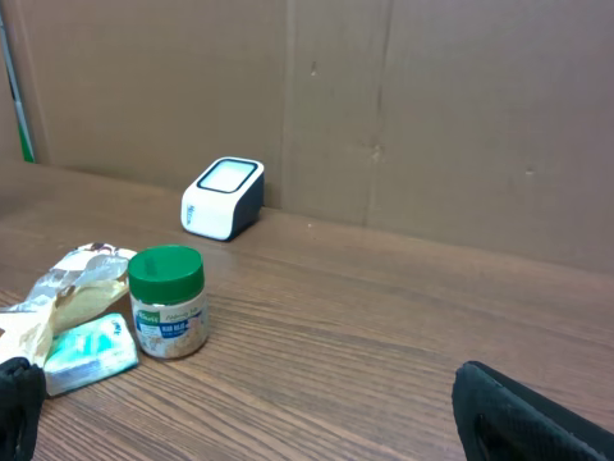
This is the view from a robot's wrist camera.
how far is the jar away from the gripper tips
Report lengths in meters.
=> 0.257m
